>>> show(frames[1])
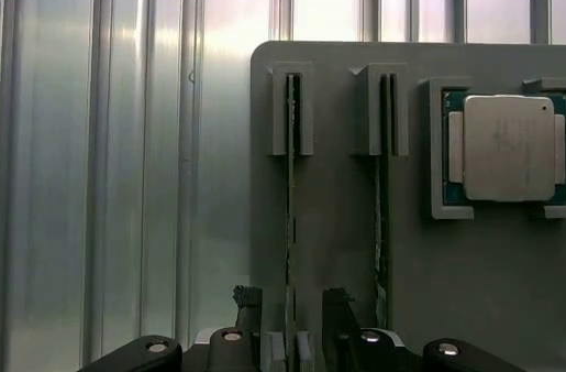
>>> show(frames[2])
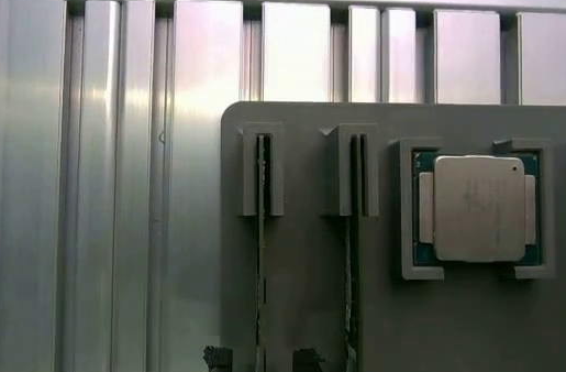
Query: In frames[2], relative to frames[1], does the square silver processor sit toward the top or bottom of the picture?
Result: Bottom
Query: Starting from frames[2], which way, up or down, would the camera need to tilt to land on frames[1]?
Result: Down
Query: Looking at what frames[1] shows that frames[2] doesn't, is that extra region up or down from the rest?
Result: Down
